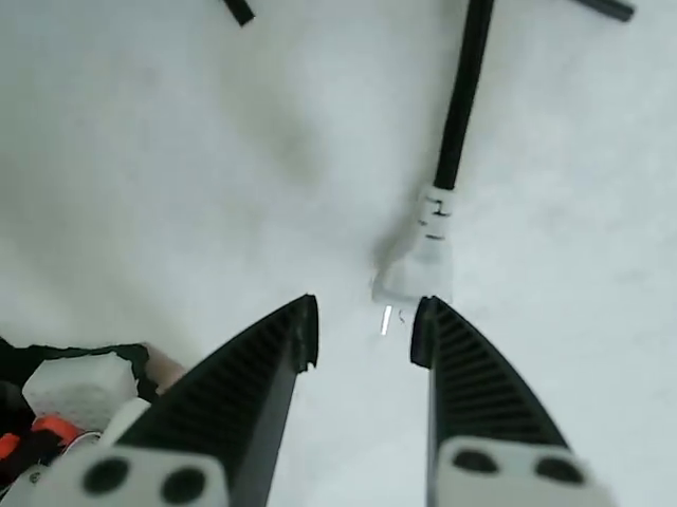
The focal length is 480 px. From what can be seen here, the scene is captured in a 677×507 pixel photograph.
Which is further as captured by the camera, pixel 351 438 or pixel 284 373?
pixel 351 438

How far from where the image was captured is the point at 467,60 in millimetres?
105

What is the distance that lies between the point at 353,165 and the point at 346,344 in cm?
7.4

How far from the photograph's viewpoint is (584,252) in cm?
12.9

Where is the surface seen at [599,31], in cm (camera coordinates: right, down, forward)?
(5.4, -4.4, 9.7)

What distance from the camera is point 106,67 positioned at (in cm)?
12.4

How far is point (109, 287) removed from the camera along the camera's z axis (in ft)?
0.596

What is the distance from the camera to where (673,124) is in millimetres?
105

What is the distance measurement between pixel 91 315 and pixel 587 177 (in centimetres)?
18.2

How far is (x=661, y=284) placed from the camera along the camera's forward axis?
0.131 meters

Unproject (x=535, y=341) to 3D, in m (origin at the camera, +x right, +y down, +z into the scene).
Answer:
(0.064, 0.030, 0.153)

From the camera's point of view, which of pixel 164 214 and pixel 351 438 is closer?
pixel 164 214

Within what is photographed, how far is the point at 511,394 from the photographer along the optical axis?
0.306 feet

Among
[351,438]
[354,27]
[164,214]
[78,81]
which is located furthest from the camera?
[351,438]

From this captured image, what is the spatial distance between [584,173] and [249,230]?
94 millimetres

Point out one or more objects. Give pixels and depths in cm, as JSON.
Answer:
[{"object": "table", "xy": [160, 158], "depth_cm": 13.9}, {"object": "loose plug", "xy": [420, 265], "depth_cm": 14.3}]

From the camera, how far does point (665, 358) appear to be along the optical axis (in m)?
0.146

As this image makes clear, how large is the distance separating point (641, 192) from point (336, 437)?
0.516 feet
